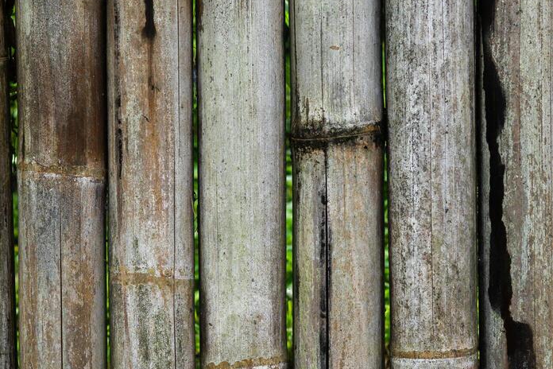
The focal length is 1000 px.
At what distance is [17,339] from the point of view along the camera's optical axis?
2.54 meters

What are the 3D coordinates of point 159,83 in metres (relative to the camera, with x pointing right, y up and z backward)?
(-0.28, 0.24, -2.42)

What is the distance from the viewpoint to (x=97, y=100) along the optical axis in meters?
2.46

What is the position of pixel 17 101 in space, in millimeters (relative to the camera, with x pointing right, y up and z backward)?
(-639, 204, -2503)

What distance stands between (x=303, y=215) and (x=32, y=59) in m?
0.75

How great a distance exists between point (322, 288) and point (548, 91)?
74 cm

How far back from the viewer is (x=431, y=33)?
240 cm

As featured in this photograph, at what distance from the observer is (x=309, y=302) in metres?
2.45

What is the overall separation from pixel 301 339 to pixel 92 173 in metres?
0.65

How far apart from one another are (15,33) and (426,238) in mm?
1139

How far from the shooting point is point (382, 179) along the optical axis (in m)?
2.49

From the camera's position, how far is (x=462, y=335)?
243 centimetres

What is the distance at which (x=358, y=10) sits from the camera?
2.42 metres

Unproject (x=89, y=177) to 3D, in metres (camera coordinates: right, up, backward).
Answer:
(-0.45, 0.02, -2.45)

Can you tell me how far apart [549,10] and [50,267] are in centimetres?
137

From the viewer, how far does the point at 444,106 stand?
2.41m

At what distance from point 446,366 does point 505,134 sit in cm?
59

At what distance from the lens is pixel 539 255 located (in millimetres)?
2453
